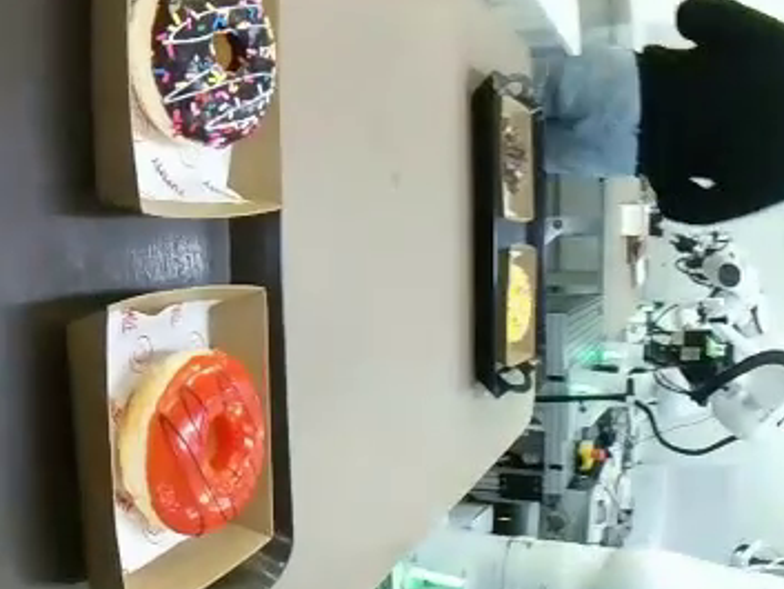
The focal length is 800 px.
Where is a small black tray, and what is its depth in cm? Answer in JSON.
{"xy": [505, 232], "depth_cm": 92.7}
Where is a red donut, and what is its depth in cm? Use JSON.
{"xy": [194, 421], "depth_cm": 37.1}
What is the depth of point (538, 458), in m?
2.771
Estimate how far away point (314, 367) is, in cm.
56.8
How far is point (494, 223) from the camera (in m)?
0.888
